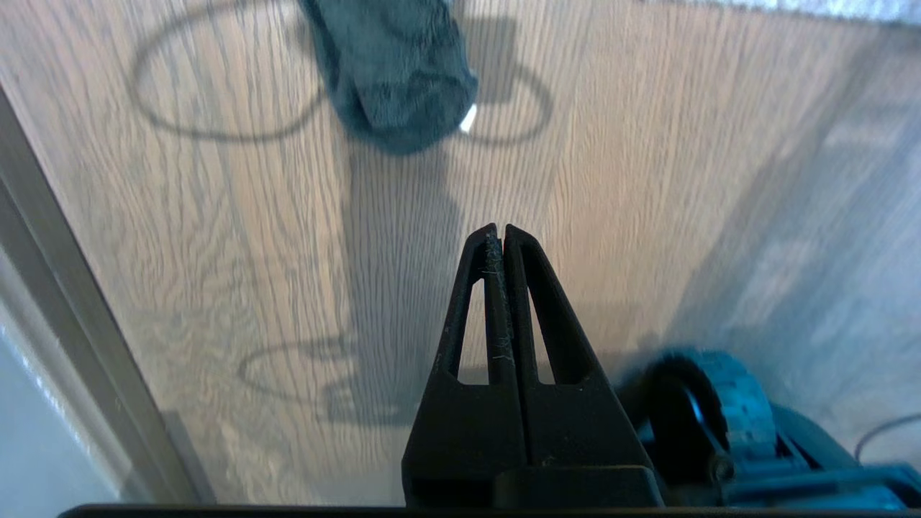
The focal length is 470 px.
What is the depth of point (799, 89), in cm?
36.5
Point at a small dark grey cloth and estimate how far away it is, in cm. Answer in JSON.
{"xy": [388, 42], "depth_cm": 26.1}
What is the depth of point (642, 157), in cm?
38.5
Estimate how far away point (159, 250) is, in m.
0.374
